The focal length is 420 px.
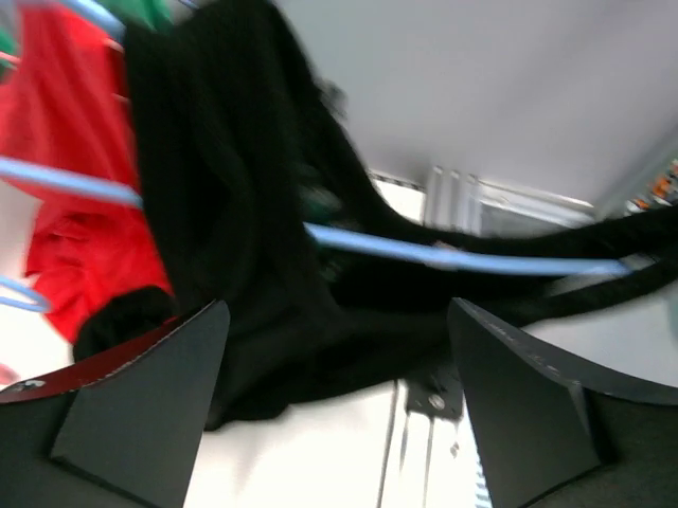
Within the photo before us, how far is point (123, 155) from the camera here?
12.53 inches

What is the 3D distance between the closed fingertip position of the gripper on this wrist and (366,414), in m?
0.38

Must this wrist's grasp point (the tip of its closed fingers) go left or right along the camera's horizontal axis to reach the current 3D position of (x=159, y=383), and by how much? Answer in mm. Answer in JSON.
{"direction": "left", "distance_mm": 41}

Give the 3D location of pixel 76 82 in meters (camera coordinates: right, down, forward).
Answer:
(-0.173, -0.117, 0.269)

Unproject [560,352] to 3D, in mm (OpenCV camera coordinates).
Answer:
(51, 21, 95)

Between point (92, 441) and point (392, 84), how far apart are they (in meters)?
0.60

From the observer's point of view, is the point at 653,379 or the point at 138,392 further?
the point at 653,379

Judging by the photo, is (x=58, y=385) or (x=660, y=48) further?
(x=660, y=48)

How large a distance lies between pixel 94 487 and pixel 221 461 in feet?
1.36

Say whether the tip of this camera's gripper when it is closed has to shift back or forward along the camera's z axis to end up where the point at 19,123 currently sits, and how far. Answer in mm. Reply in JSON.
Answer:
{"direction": "forward", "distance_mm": 178}

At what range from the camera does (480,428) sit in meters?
0.12

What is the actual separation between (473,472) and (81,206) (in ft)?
1.80

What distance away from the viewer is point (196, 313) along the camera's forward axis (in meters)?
0.12

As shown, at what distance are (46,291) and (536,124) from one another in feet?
2.27

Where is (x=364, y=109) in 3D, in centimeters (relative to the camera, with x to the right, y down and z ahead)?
(3.6, -23.2, 63.8)

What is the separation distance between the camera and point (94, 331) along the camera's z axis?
1.460ft

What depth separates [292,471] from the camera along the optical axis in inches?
17.58

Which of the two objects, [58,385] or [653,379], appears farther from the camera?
[653,379]

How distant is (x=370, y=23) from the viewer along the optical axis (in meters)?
0.52

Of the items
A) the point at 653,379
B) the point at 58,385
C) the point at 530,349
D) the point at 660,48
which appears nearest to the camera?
the point at 58,385

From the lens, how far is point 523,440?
0.09 m

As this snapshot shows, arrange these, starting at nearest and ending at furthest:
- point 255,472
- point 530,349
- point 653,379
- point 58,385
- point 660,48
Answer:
point 58,385 → point 530,349 → point 255,472 → point 660,48 → point 653,379

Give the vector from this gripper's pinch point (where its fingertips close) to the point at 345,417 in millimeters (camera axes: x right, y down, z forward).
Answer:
(7, 166, 334)

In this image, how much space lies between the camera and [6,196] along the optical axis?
0.57m

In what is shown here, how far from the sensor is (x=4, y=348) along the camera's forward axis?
0.47 meters

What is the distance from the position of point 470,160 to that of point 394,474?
0.49 metres
